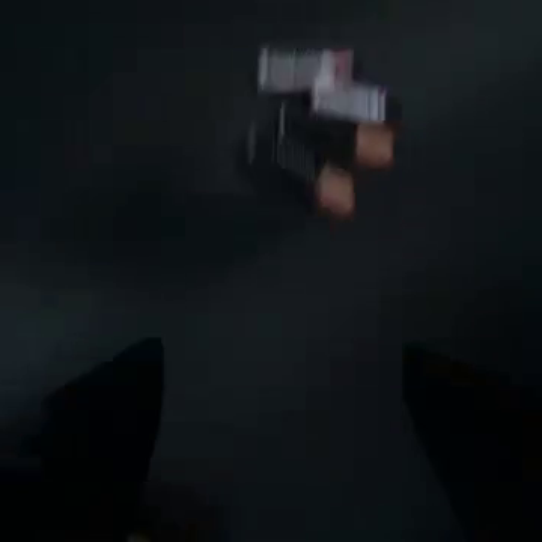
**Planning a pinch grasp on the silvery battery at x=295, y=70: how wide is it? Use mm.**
16

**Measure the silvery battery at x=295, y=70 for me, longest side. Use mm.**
38

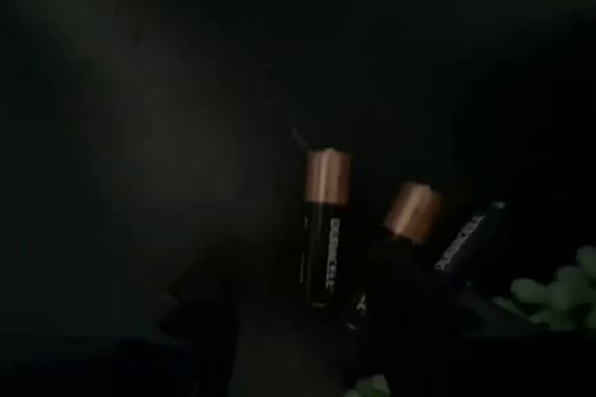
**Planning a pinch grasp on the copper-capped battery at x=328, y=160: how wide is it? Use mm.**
13

